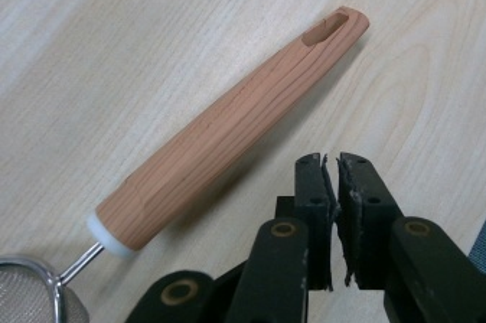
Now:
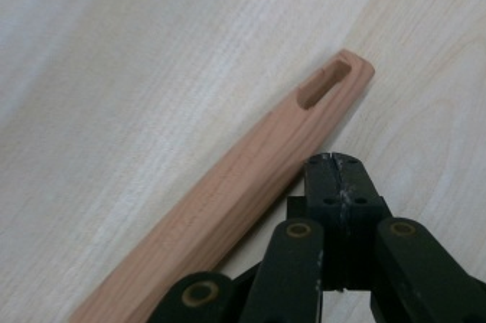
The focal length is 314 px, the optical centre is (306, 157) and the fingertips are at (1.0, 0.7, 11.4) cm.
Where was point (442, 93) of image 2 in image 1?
[419, 38]
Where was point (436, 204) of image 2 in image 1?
[416, 137]
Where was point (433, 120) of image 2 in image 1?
[412, 61]
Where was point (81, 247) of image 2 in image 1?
[99, 164]
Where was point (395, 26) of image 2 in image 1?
out of view
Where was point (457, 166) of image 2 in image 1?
[435, 102]
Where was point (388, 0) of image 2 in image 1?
out of view
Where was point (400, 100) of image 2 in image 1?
[382, 44]
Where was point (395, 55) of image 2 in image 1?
[377, 6]
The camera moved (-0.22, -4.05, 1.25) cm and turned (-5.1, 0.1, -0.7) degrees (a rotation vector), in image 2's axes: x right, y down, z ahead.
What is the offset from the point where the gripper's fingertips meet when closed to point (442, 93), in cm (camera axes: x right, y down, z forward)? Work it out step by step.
Same point in image 1: (419, 38)
Lens distortion: small
Without the rotation = (419, 38) rotated by (5.1, -0.1, 0.7) degrees = (424, 6)
Disparity in y = 6 - 93 = -87 px
Pixels from centre = 6 - 157 = -151 px
Depth = (focal length * move down - pixels from centre * move ahead) / disparity = (314 * (-4.05) - (-151) * 1.25) / (-87) = (-1271.7 - (-188.75)) / (-87) = -1082.95 / (-87) = 12.4 cm
Right of the camera = (x - centre x) * depth / focal length = (442 - 306) * 12.4 / 314 = 5.4 cm
Down from the camera = (y - centre y) * depth / focal length = (93 - 157) * 12.4 / 314 = -2.5 cm
From the fingertips = (right, down, depth) - fingertips = (5.4, -2.5, 12.4) - (1.0, 0.7, 11.4) = (4.4, -3.2, 1.0) cm
Between the fingers? no
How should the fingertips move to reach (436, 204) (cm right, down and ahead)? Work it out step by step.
Same point in image 1: (416, 137)
Lens distortion: small
Without the rotation = (416, 137) rotated by (5.1, -0.1, 0.7) degrees = (417, 110)
Disparity in y = 110 - 204 = -94 px
Pixels from centre = 110 - 157 = -47 px
Depth = (focal length * move down - pixels from centre * move ahead) / disparity = (314 * (-4.05) - (-47) * 1.25) / (-94) = (-1271.7 - (-58.75)) / (-94) = -1212.95 / (-94) = 12.9 cm
Right of the camera = (x - centre x) * depth / focal length = (436 - 306) * 12.9 / 314 = 5.3 cm
Down from the camera = (y - centre y) * depth / focal length = (204 - 157) * 12.9 / 314 = 1.9 cm
From the fingertips = (right, down, depth) - fingertips = (5.3, 1.9, 12.9) - (1.0, 0.7, 11.4) = (4.3, 1.2, 1.5) cm
Between the fingers? maybe
